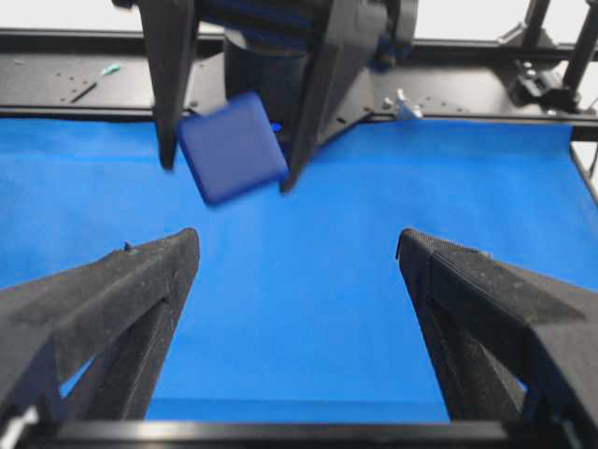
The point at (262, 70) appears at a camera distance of 0.581 metres.
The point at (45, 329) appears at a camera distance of 0.092 metres.
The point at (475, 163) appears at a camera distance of 0.612 metres.
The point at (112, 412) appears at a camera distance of 0.123 metres.
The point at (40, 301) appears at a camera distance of 0.102 metres.
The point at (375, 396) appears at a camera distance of 0.425 metres.
